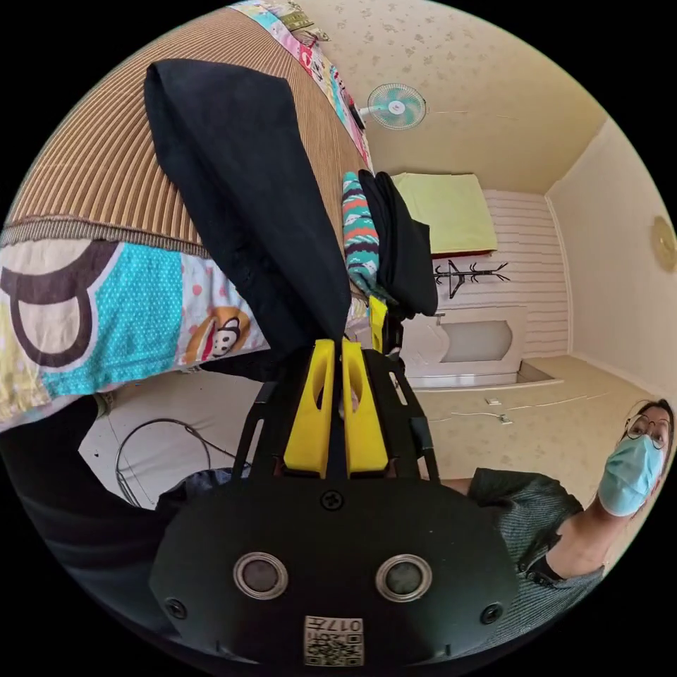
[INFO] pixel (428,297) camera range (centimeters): 56.2
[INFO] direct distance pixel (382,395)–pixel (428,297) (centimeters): 56.0
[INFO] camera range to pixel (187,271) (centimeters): 10.5
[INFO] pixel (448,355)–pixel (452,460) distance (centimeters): 146.3
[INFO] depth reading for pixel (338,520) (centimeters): 4.1
